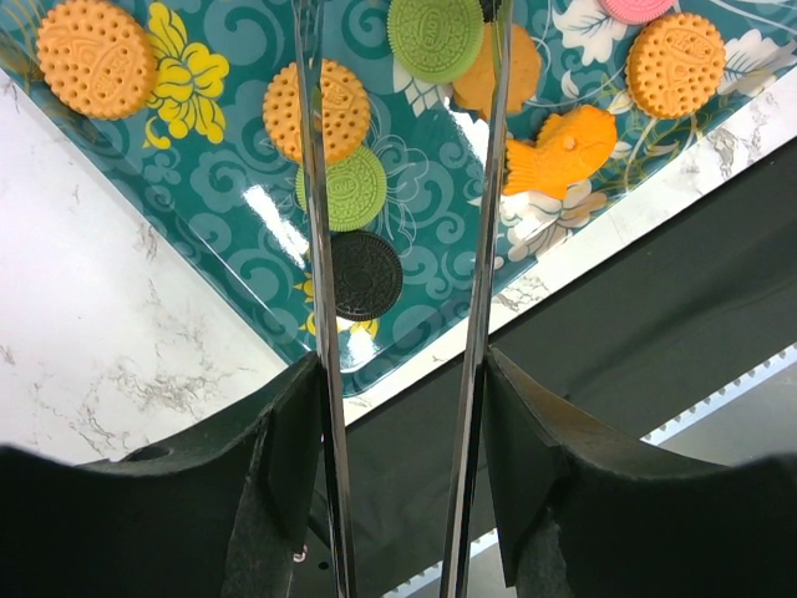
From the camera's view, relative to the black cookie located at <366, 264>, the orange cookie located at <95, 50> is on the left.
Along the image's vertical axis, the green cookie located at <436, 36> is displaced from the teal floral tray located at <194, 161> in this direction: up.
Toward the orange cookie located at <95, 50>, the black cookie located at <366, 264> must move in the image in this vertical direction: up.
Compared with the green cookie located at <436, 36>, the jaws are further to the left in the image.
